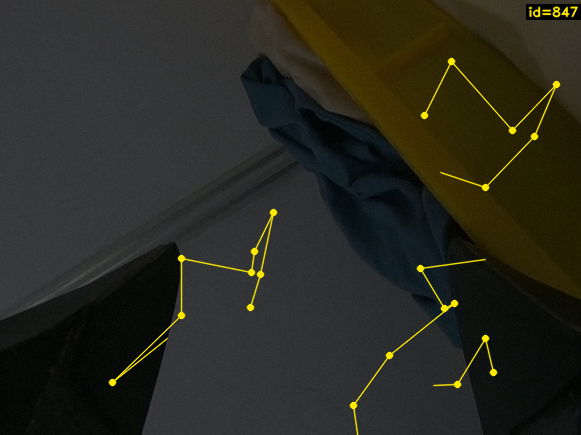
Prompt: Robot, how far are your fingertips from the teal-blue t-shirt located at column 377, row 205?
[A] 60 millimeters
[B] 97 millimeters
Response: B

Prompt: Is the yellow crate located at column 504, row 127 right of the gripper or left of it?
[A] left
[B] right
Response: B

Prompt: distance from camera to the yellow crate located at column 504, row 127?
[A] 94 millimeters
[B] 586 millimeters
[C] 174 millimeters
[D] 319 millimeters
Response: C

